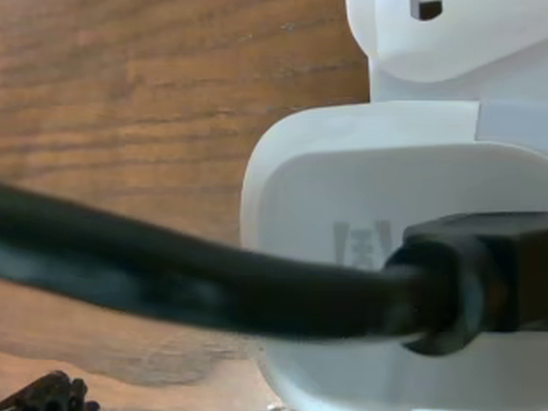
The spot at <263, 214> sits 89 mm from the camera.
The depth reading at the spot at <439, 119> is 77 mm.
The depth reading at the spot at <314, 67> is 145 mm.
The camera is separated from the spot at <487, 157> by 71 mm.
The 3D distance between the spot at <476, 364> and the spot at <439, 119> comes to 34 mm.
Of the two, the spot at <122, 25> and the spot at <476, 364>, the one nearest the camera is the spot at <476, 364>.
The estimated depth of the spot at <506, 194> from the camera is 70 mm.
